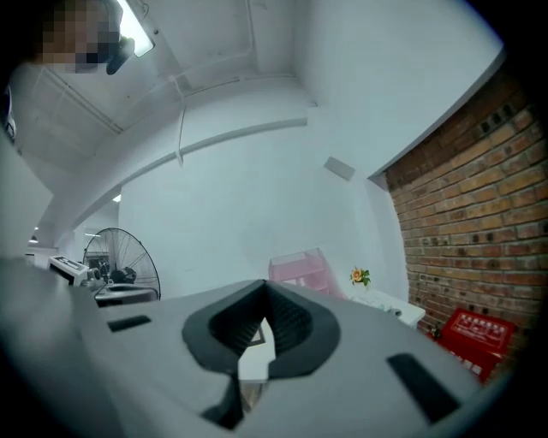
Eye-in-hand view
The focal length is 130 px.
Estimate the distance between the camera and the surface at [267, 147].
980 millimetres
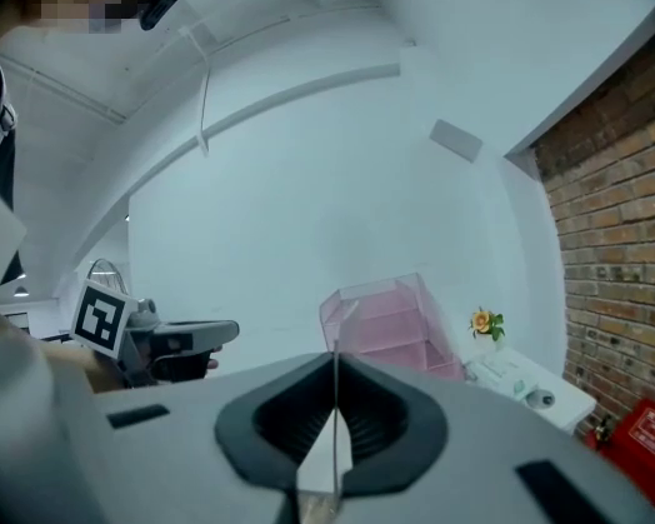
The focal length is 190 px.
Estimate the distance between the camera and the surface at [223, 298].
923 millimetres
